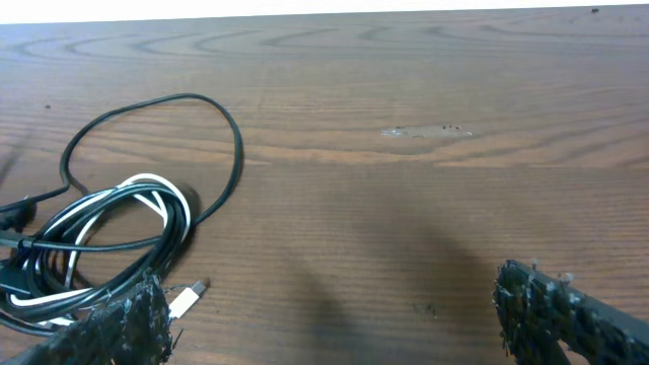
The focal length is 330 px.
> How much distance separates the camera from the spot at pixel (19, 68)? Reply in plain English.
The depth at the spot at pixel (19, 68) is 44.5 cm.
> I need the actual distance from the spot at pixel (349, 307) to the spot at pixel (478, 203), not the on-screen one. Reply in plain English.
As the crow flies, the spot at pixel (349, 307) to the spot at pixel (478, 203) is 12.8 cm.
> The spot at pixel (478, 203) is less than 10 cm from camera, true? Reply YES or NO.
NO.
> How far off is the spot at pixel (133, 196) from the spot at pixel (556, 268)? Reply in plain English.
From the spot at pixel (556, 268) to the spot at pixel (133, 196) it is 31.4 cm.
